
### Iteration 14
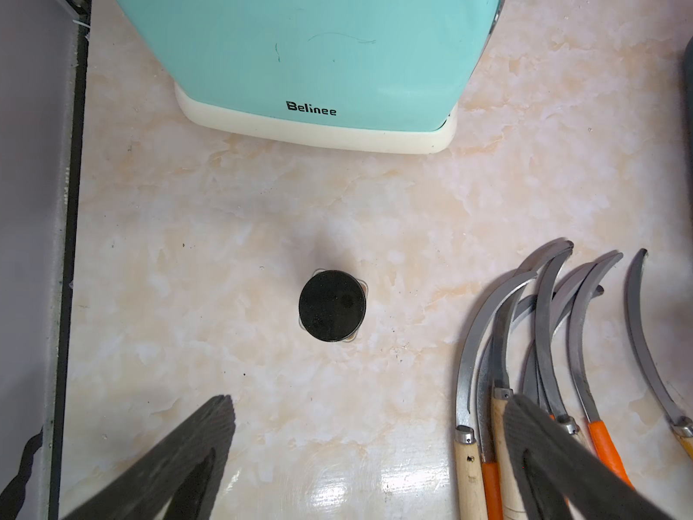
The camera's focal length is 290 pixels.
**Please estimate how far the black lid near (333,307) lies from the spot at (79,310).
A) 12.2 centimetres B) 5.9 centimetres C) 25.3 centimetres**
C

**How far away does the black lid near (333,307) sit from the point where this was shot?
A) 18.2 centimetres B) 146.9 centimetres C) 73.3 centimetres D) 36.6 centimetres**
A


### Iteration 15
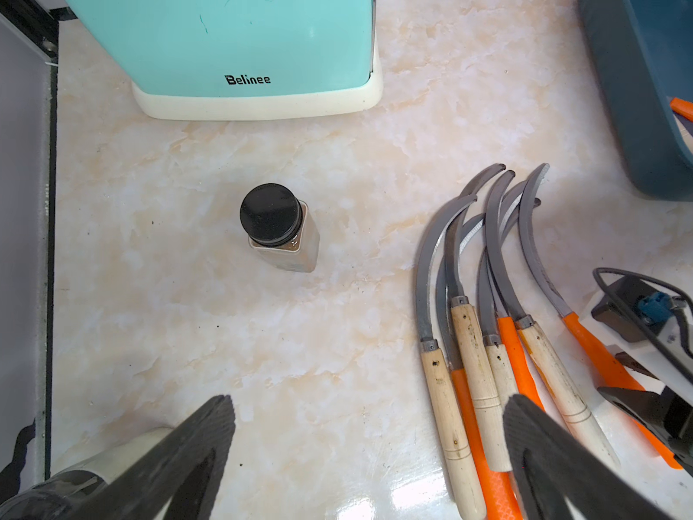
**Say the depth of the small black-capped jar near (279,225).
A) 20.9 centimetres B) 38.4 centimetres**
A

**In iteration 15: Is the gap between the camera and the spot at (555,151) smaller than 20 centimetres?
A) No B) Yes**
A

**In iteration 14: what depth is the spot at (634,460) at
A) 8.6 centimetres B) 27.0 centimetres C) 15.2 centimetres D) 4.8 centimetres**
B


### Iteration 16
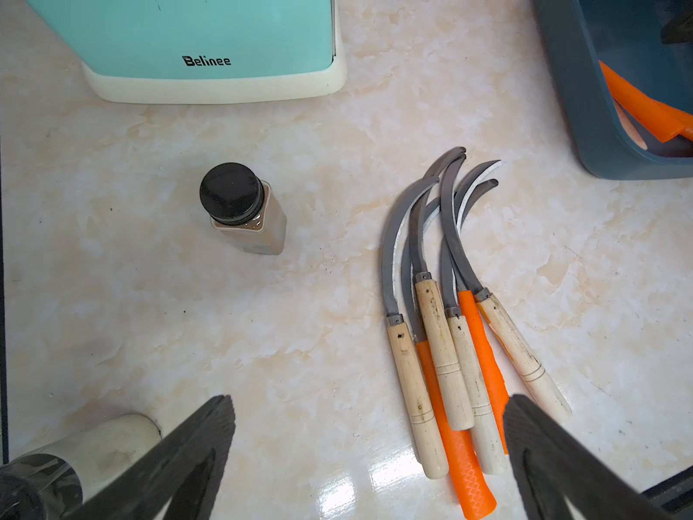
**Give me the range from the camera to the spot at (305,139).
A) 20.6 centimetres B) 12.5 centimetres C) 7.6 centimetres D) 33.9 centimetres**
D

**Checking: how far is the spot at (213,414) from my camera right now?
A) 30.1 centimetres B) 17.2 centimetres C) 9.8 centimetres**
C

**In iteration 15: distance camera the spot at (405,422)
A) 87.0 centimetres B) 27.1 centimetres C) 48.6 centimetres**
B

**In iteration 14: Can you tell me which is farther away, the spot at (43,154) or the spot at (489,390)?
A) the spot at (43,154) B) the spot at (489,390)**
A

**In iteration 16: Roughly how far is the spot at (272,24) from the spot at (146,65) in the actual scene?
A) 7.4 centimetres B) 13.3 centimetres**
B

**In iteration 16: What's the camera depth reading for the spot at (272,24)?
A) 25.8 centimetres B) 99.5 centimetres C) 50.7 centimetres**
A

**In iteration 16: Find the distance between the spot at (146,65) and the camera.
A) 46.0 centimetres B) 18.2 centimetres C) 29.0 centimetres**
C

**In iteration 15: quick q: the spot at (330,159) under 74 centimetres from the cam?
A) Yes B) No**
A

